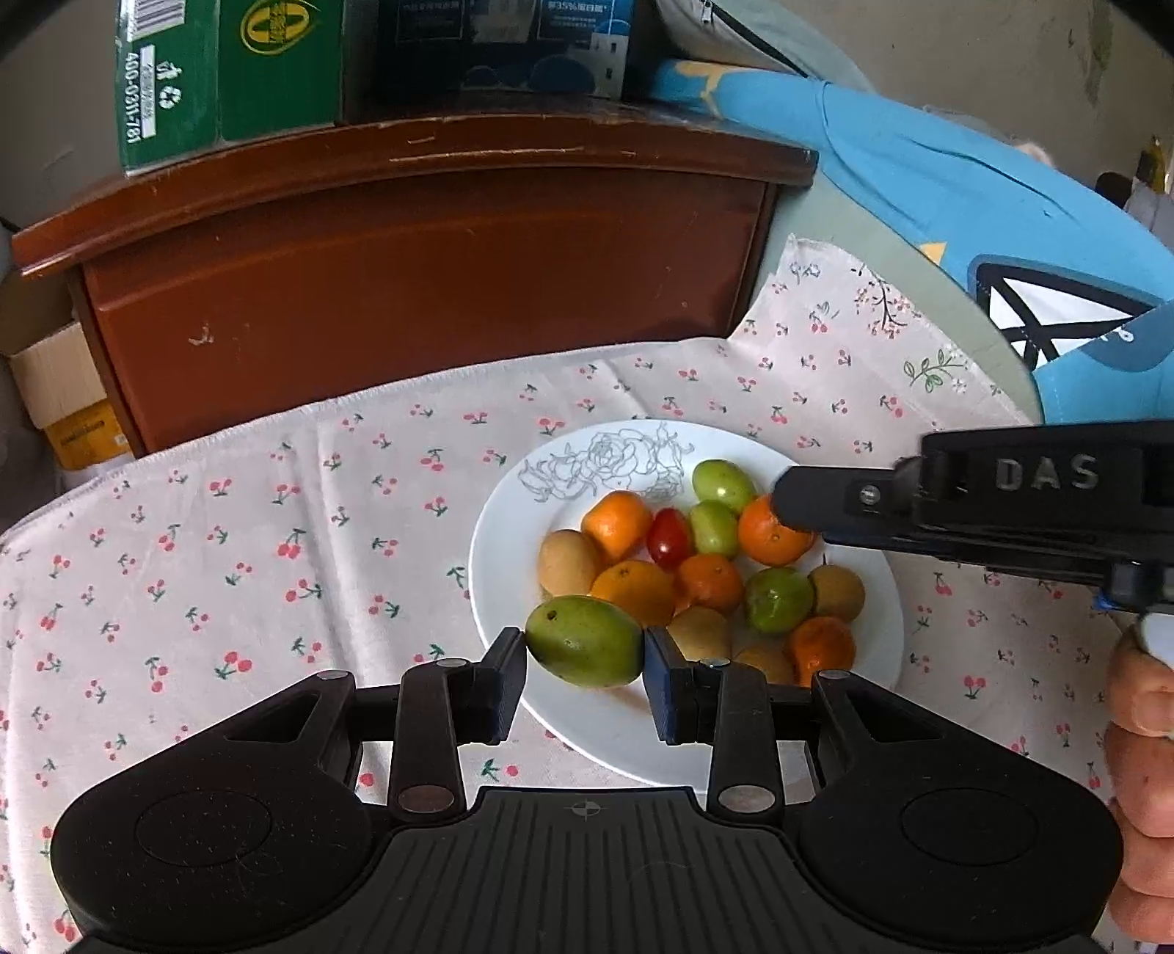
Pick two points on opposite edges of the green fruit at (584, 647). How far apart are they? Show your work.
Actual size ≈ 2.4 cm
Edges: (584, 596), (584, 686)
Size in the image = 686 - 596 = 90 px
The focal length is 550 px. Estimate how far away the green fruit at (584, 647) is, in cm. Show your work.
Depth = focal length × actual size / size in the image = 550 × 2.4 / 90 = 14.7 cm
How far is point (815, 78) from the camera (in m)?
0.322
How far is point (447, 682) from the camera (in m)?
0.096
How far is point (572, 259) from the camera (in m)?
0.313
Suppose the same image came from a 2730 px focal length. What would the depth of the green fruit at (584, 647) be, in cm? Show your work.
Depth = focal length × actual size / size in the image = 2730 × 2.4 / 90 = 72.8 cm
